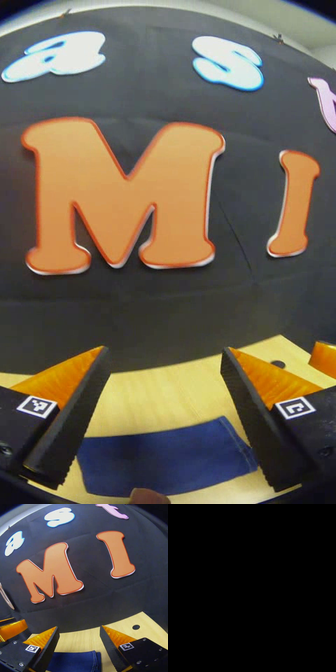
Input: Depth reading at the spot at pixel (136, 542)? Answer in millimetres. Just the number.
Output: 360
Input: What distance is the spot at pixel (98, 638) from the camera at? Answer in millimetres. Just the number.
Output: 453
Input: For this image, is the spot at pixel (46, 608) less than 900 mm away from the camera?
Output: yes
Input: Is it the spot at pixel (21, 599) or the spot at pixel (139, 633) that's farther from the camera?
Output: spot at pixel (21, 599)
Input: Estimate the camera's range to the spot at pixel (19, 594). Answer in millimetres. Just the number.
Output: 430
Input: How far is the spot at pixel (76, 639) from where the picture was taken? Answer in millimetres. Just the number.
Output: 489
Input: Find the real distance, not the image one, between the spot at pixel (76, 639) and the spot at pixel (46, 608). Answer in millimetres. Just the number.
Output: 340
